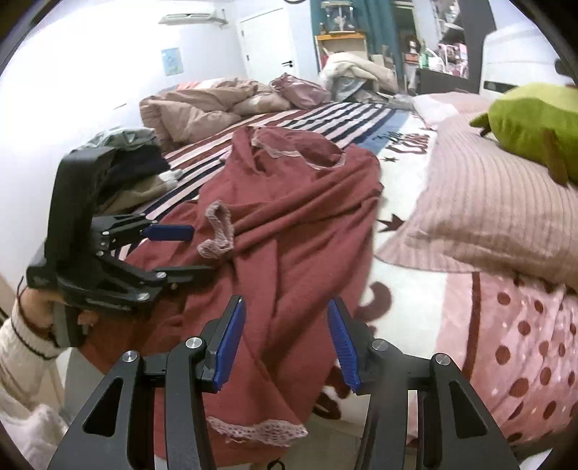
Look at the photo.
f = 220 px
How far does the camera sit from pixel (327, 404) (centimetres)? 14.6 cm
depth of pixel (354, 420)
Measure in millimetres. 130 mm
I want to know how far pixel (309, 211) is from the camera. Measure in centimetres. 25.5 cm
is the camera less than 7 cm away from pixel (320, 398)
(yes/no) no
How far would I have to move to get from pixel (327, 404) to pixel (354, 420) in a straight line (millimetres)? 28 mm
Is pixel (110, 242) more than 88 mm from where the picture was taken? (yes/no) yes
